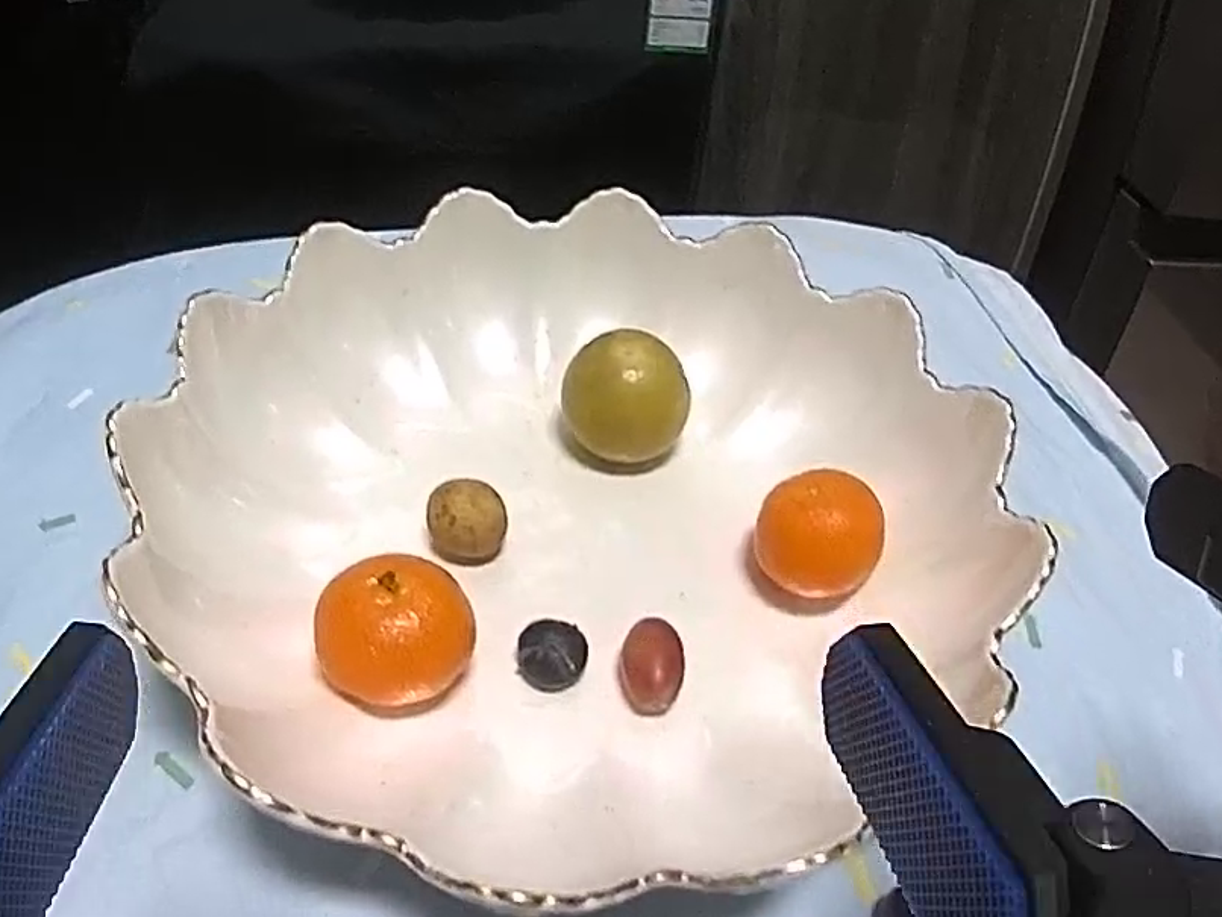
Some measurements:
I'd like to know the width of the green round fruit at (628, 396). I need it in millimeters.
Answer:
Approximately 45 millimeters.
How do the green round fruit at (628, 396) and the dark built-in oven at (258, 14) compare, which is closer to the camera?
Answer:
The green round fruit.
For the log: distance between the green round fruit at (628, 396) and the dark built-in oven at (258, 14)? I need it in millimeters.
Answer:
Approximately 375 millimeters.
